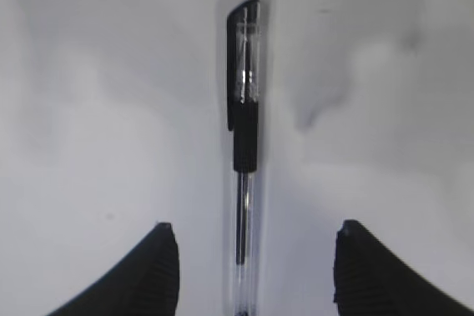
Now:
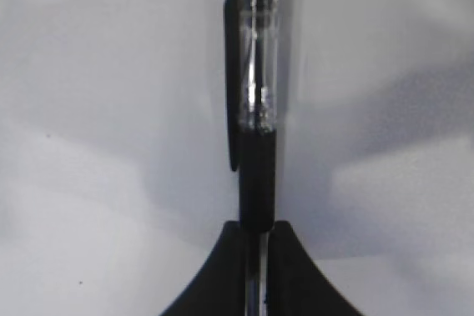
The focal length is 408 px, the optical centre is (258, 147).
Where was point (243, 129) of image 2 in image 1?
[237, 99]
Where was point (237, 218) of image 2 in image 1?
[230, 168]
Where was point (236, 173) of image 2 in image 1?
[232, 131]
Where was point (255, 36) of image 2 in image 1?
[246, 39]
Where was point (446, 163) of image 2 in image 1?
[367, 128]
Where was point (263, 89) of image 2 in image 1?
[250, 73]
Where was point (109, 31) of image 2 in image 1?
[153, 37]
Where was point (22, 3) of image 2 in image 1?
[99, 18]
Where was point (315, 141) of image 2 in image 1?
[283, 112]
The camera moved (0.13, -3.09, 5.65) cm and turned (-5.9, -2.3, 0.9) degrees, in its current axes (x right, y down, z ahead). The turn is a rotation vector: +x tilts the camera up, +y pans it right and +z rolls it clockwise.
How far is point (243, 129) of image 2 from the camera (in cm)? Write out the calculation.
In image 1: (237, 99)
Lens distortion: small
Corrected for the turn = (237, 99) rotated by (5.9, 2.3, -0.9) degrees = (252, 56)
Disparity in y = 56 - 129 = -73 px
Pixels from centre = 56 - 147 = -91 px
Depth = (focal length · move down - pixels from centre · move ahead) / disparity = (408 · (-3.09) - (-91) · 5.65) / (-73) = (-1260.72 - (-514.15)) / (-73) = -746.57 / (-73) = 10.2 cm
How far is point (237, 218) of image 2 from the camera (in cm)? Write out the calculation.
In image 1: (230, 168)
Lens distortion: small
Corrected for the turn = (230, 168) rotated by (5.9, 2.3, -0.9) degrees = (246, 126)
Disparity in y = 126 - 218 = -92 px
Pixels from centre = 126 - 147 = -21 px
Depth = (focal length · move down - pixels from centre · move ahead) / disparity = (408 · (-3.09) - (-21) · 5.65) / (-92) = (-1260.72 - (-118.65)) / (-92) = -1142.07 / (-92) = 12.4 cm
